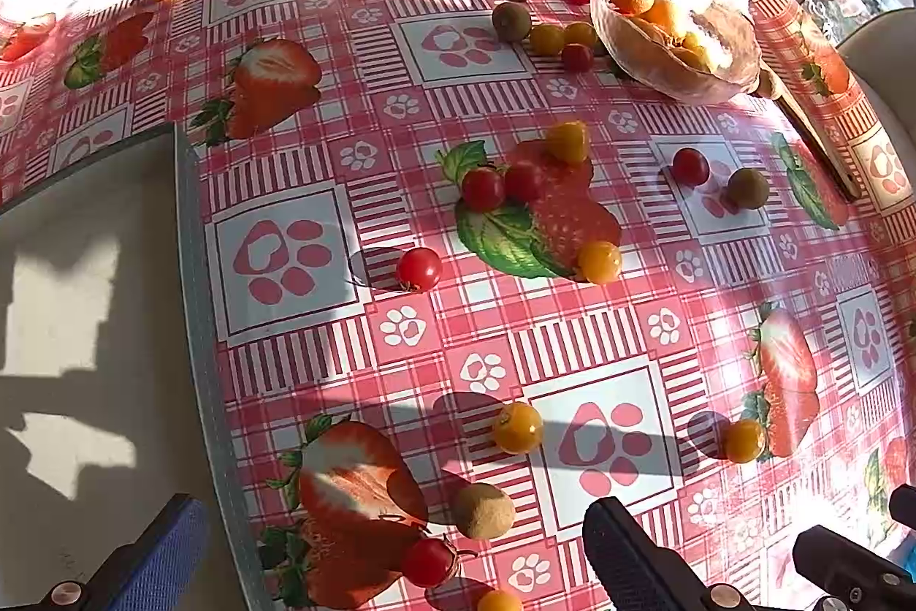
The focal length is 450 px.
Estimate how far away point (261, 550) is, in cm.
19.2
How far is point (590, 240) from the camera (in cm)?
20.7
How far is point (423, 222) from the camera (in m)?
0.21
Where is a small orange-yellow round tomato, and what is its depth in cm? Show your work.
Pixel: (516, 424)
Endpoints: (517, 401), (517, 454)
Apparent span = 454 - 401 = 53 px
True span ~ 2.2 cm
Depth = focal length * true span / apparent span = 450 * 2.2 / 53 = 18.7 cm
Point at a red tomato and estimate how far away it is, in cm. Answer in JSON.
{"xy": [483, 191], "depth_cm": 19.6}
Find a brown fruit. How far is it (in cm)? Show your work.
Pixel: (483, 510)
Endpoints: (453, 511), (514, 511)
Apparent span = 514 - 453 = 61 px
True span ~ 2.5 cm
Depth = focal length * true span / apparent span = 450 * 2.5 / 61 = 18.4 cm
